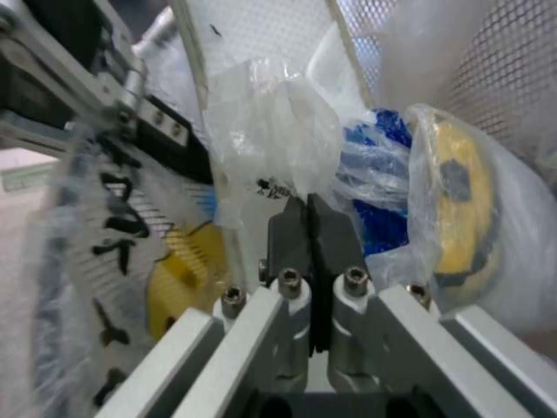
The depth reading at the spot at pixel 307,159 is 14.1 centimeters.
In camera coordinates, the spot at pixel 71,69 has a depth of 11.6 centimeters.
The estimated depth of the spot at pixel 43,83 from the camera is 11.9 centimeters.
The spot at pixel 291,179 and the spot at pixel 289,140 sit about 1.5 centimeters from each other.
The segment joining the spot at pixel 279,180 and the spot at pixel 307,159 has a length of 1.6 centimeters.
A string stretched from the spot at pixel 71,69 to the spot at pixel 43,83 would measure 1.5 centimeters.
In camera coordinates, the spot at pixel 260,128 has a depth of 14.2 centimeters.
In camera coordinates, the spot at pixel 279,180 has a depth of 14.4 centimeters.
